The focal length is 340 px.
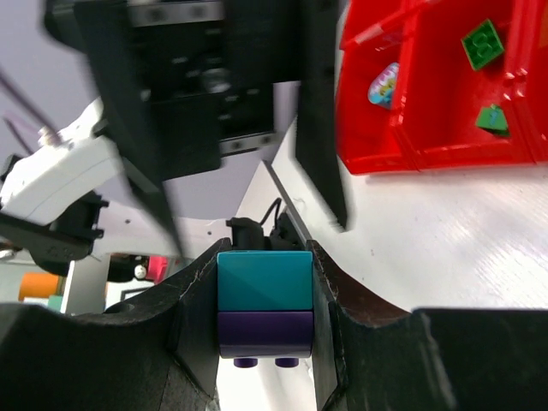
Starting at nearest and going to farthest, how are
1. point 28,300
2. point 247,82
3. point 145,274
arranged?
1. point 247,82
2. point 145,274
3. point 28,300

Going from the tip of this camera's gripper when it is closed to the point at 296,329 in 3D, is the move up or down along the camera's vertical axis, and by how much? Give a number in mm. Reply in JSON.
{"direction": "down", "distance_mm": 23}

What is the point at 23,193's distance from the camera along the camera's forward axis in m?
0.351

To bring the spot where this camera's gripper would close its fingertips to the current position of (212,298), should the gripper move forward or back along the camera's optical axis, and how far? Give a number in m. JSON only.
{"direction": "back", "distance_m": 0.044}

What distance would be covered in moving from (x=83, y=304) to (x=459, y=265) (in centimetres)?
94.6

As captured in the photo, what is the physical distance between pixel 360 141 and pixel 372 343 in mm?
463

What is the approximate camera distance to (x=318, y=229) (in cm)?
59.7

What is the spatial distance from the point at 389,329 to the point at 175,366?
49 millimetres

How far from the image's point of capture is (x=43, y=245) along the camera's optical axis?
40.6 centimetres

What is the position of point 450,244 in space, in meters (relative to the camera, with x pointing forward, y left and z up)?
(0.371, -0.189, -0.045)

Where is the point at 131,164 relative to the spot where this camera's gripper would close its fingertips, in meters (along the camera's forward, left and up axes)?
(0.001, 0.062, 0.036)

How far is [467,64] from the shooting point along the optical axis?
1.255ft

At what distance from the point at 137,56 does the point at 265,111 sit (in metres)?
0.075

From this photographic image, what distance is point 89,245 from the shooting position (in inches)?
17.29

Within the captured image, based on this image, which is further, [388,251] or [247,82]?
[388,251]

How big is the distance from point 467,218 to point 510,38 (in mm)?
176

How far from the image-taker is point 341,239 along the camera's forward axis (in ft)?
1.766

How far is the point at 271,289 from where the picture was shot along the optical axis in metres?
0.113

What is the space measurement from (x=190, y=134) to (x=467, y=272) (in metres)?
0.314

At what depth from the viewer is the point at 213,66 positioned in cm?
17.4

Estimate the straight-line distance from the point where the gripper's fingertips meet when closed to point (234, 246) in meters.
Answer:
0.409

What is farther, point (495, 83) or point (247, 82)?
point (495, 83)

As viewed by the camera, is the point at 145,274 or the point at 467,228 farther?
the point at 145,274

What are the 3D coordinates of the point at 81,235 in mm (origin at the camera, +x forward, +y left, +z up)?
(430, 257, -41)

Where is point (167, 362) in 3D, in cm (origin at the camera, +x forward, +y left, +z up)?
(6.6, 2.2, -3.1)

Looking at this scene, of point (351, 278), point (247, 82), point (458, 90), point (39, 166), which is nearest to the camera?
point (351, 278)

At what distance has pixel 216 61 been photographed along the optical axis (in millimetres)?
173
